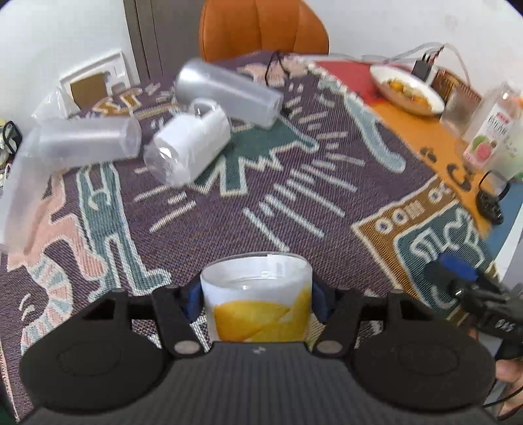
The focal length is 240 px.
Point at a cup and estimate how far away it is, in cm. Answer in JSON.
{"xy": [258, 294], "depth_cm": 9.6}
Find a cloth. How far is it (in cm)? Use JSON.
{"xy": [294, 203], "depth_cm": 26.0}
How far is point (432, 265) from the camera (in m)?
0.152
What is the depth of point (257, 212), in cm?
25.2
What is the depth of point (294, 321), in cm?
10.2
